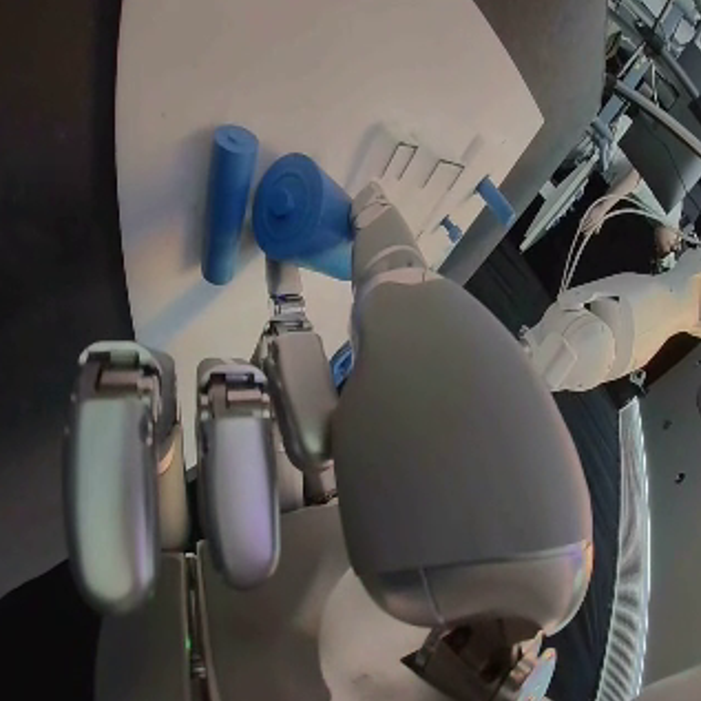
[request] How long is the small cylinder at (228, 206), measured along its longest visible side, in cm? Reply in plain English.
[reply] The longest visible dimension of the small cylinder at (228, 206) is 5 cm.
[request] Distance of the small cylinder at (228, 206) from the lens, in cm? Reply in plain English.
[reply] The camera is separated from the small cylinder at (228, 206) by 9 cm.
